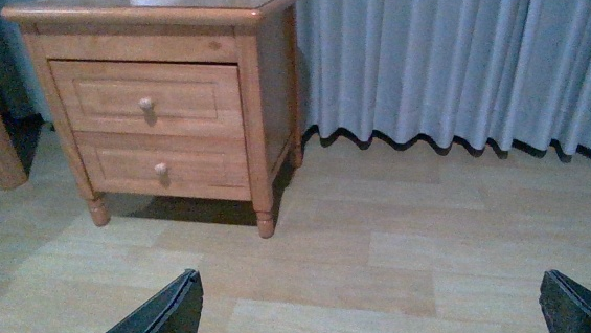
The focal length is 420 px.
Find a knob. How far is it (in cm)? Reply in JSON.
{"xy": [144, 104], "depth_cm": 79.4}
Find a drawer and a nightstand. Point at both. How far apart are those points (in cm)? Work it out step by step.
Drawer: pixel (117, 97), depth ≈ 79.6 cm
Nightstand: pixel (171, 90), depth ≈ 78.1 cm
Offset across the image ≈ 11.0 cm
Depth offset = 79.6 - 78.1 = 1.5 cm
Distance = √(offset across the image² + depth offset²) = √(11.0² + 1.5²) = 11.1 cm
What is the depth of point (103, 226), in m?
1.00
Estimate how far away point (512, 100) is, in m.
1.07
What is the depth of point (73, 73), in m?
0.78
